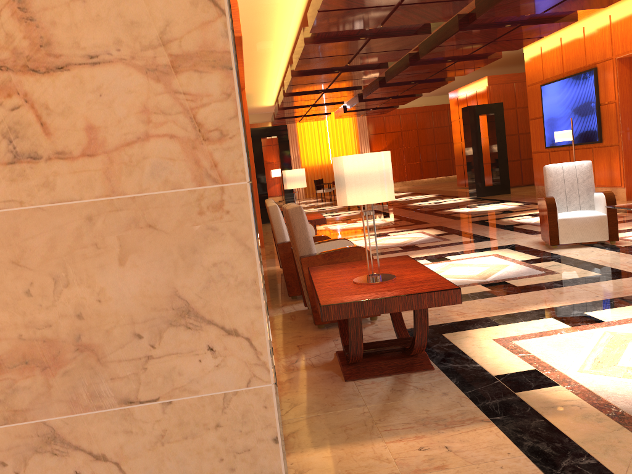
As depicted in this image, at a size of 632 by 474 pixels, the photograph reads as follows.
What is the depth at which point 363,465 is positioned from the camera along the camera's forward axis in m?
2.21

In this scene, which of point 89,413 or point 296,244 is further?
point 296,244

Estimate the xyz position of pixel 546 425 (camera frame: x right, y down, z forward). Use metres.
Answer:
(1.00, 0.91, 2.37)

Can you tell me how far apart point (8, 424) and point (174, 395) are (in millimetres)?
456

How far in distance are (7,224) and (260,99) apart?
19.9 meters

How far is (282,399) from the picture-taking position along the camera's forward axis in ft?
9.71

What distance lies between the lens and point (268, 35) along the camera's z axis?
11606mm

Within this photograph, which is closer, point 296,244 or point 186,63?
point 186,63

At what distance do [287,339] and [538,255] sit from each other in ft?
11.2

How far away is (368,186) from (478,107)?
41.9 feet

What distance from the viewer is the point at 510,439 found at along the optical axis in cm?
229

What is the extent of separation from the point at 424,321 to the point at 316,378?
75cm

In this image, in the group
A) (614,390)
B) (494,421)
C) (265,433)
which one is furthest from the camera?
(614,390)

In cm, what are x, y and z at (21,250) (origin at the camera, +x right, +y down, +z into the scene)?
(-81, 10, 150)

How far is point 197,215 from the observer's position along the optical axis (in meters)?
1.55

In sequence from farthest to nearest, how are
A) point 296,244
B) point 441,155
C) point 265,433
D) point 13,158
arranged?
point 441,155
point 296,244
point 265,433
point 13,158

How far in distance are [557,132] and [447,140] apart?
16796 millimetres

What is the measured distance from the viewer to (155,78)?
151 cm

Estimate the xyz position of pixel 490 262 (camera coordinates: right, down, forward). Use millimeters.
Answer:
(1914, 519, 5981)

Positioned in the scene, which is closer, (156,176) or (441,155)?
(156,176)

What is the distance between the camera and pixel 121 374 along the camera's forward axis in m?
1.55

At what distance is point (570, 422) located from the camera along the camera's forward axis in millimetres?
2370

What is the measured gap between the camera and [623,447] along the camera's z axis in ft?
7.01
